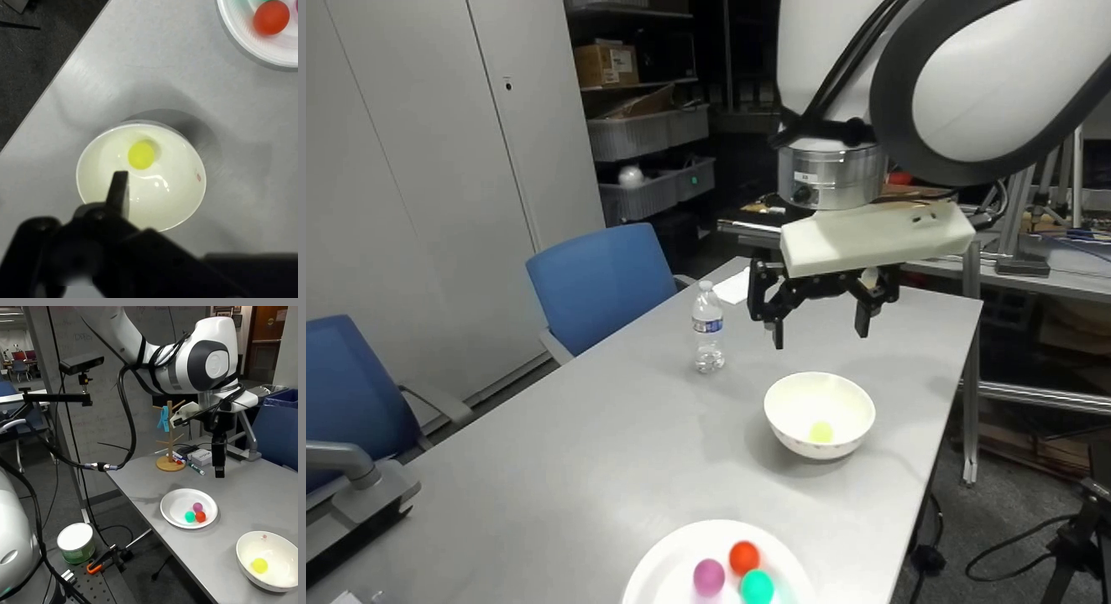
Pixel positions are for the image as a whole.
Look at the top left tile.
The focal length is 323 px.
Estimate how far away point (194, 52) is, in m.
0.43
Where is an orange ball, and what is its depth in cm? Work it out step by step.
Pixel: (272, 17)
Endpoints: (253, 18), (289, 18)
Size in the image = 289 - 253 = 36 px
Physical size ≈ 4.0 cm
Depth = focal length * physical size / size in the image = 323 * 4.0 / 36 = 35.9 cm
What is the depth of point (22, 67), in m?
1.22
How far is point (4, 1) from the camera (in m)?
1.06
